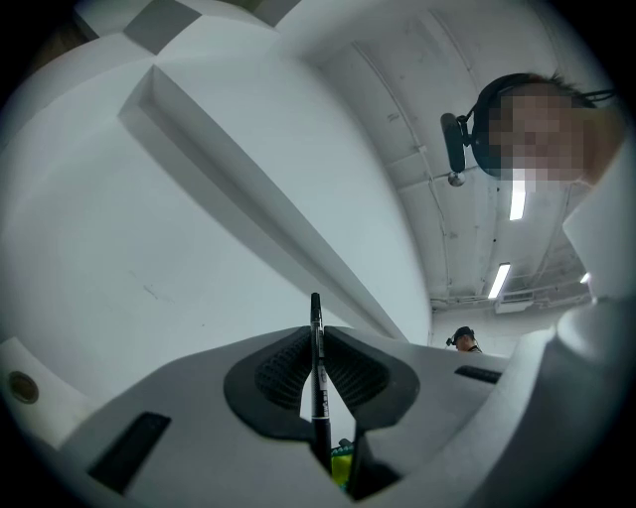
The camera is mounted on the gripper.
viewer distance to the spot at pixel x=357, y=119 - 1.26 m.
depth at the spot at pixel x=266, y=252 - 0.55 m.
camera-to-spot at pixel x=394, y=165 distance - 1.53 m.
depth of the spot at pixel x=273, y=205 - 0.51 m.
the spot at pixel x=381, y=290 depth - 0.88 m.
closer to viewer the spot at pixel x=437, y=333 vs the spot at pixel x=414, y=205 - The spot at pixel x=414, y=205.
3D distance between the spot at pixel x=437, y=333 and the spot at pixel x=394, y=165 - 4.52 m.
